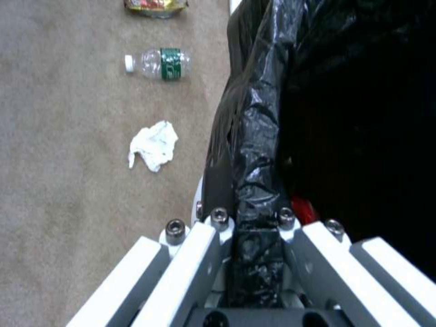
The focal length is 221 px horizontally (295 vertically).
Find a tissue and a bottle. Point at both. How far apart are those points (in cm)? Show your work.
Tissue: pixel (153, 144), depth ≈ 53.0 cm
Bottle: pixel (158, 64), depth ≈ 58.1 cm
Offset across the image ≈ 16.4 cm
Depth offset = 58.1 - 53.0 = 5.1 cm
Straight-line distance = √(offset across the image² + depth offset²) = √(16.4² + 5.1²) = 17.2 cm
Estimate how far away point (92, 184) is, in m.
0.473
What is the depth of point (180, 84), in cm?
63.1
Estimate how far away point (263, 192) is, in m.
0.101
